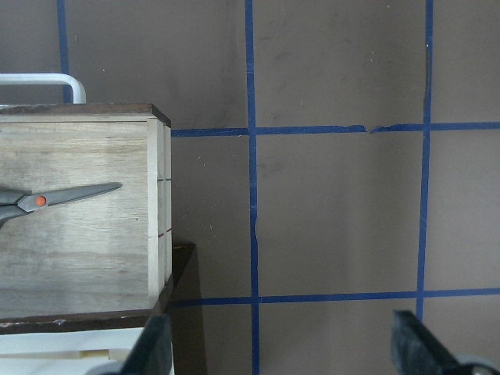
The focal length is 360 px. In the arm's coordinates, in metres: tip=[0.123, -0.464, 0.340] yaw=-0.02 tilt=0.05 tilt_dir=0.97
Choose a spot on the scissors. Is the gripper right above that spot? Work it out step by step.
Scissors: at (16, 202)
Spot straight below the gripper: (255, 215)
Gap right in the picture ~ -0.248 m
Gap up in the picture ~ 0.037 m
Picture right, in the arm's axes = (cos(yaw), sin(yaw)) = (cos(-0.02), sin(-0.02)) = (1.000, -0.020)
Picture up, in the arm's axes = (-sin(yaw), cos(yaw)) = (0.020, 1.000)
Move = gap right * picture right + gap up * picture up = -0.248 * (1.000, -0.020) + 0.037 * (0.020, 1.000) = (-0.247, 0.042) m
Goal = tip + move = (0.123, -0.464) + (-0.247, 0.042) = (-0.124, -0.422) m
Distance to move = sqrt((-0.247)**2 + 0.042**2) = 0.251 m
Lined up (within 0.02 m)? 0.251 >= 0.02, so no
